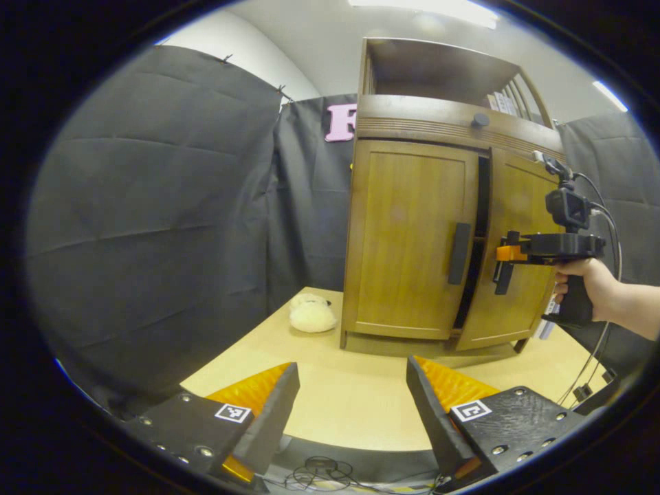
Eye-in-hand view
**how far past the point at (x=510, y=163) is the point at (x=249, y=301), depth-wise**
87.7 centimetres

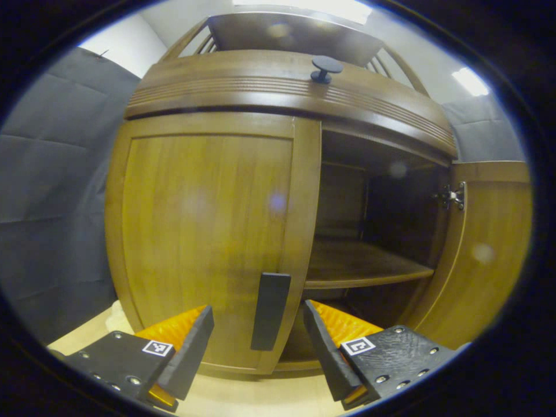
**how far past the point at (x=168, y=203) is the point at (x=349, y=304), depth-wise**
39.6 centimetres

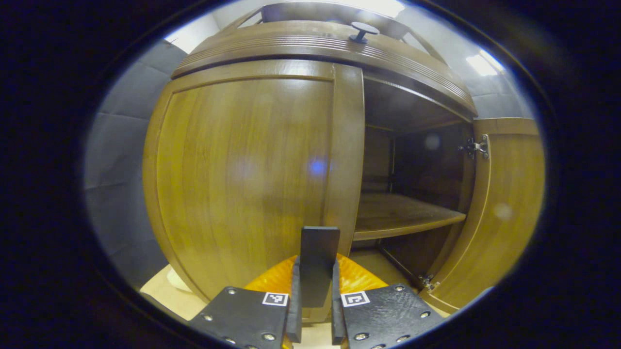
**how far past the point at (x=258, y=207) is the point at (x=439, y=219), depth-wise**
6.4 centimetres

